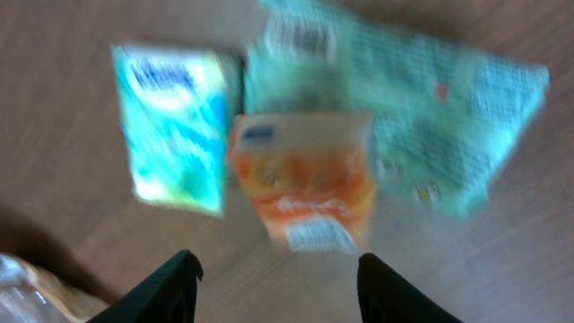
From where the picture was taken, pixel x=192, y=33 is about 6 in away.
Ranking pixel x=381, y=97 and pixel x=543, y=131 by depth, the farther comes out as pixel x=543, y=131.
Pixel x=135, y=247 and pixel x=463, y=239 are 8 in apart.
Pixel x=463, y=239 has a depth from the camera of 7 in.
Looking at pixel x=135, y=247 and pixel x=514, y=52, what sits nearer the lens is pixel x=514, y=52.
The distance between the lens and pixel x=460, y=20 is 5 in.
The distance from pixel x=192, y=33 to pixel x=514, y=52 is 6 in.
